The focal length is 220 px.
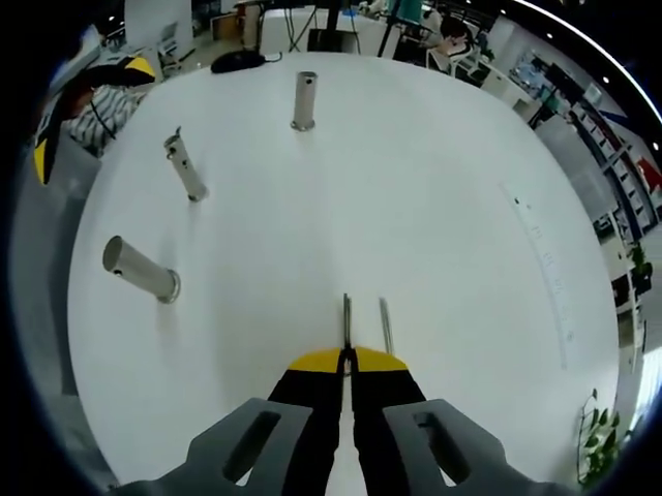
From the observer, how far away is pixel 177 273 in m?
0.129

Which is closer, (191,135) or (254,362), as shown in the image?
(254,362)

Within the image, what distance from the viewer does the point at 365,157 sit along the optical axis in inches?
8.02

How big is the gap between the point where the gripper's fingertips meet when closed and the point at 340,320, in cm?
2.2

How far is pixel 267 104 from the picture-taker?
222mm

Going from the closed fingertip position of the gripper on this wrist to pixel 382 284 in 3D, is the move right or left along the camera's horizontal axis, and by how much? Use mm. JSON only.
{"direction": "right", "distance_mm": 25}

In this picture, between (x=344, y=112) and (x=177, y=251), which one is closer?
(x=177, y=251)

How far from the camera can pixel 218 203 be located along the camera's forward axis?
0.515ft

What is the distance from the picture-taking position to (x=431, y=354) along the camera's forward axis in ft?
0.455

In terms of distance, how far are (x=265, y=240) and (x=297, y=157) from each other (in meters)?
0.089

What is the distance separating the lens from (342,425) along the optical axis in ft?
0.362

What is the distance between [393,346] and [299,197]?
5.22 inches

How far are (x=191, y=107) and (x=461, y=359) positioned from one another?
17.01 inches

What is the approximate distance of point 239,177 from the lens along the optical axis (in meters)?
0.170

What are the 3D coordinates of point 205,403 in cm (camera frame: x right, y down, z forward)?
(-9.0, 10.0, 9.8)

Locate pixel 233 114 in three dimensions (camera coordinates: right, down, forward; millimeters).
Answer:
(-134, -171, 207)

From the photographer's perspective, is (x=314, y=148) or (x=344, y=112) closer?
(x=314, y=148)

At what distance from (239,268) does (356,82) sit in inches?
13.52

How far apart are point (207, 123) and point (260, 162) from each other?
117 millimetres

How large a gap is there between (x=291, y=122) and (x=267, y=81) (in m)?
0.145

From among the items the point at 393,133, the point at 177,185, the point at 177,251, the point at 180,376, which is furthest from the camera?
the point at 393,133

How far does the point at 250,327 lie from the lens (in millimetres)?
127

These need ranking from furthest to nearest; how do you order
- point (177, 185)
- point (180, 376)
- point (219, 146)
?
point (219, 146) > point (177, 185) > point (180, 376)

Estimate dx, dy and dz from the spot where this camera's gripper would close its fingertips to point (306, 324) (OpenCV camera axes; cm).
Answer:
(-2.6, -1.6, 0.9)

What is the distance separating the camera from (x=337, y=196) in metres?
0.178

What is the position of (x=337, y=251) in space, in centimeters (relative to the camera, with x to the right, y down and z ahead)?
(-0.3, -0.1, 15.8)

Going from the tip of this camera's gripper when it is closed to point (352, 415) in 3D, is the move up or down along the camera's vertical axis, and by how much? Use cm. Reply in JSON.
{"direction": "down", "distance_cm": 4.4}
